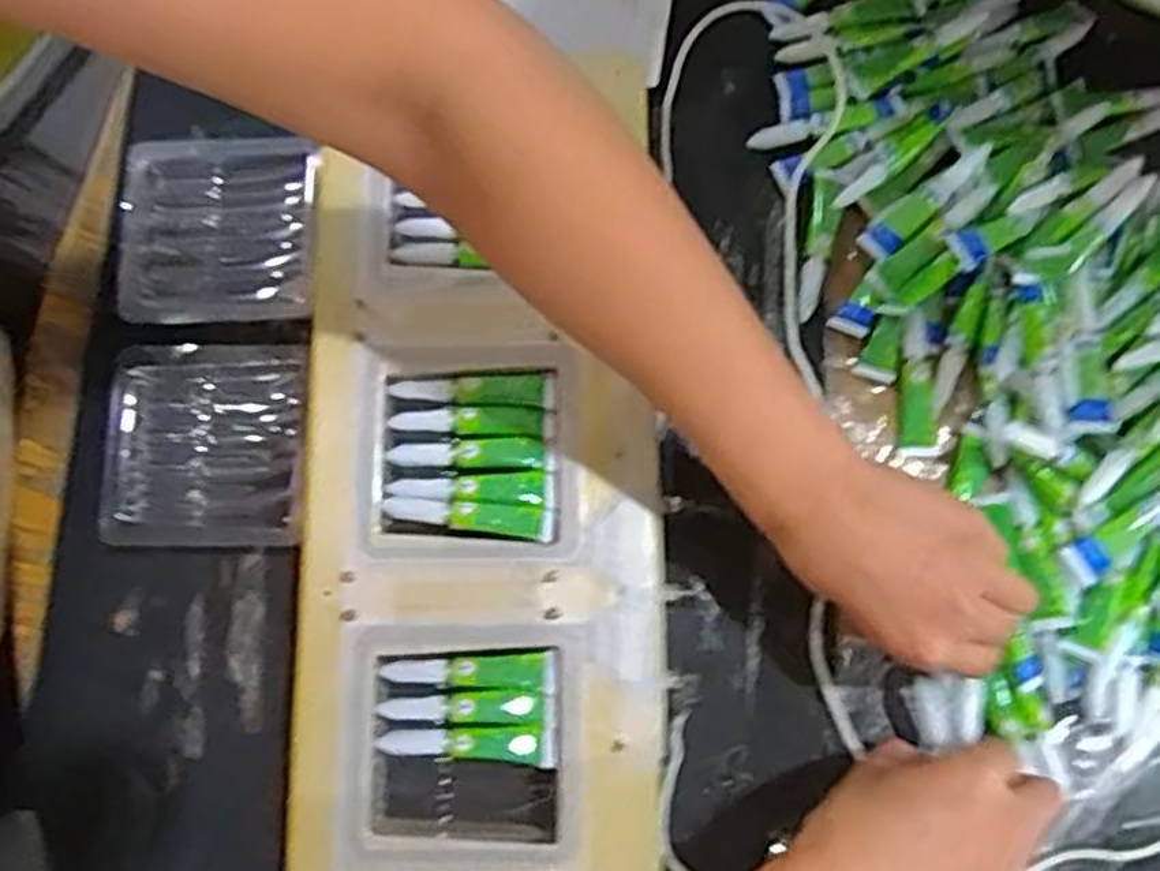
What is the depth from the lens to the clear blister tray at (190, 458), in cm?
48.2
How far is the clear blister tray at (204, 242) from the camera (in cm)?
49.7
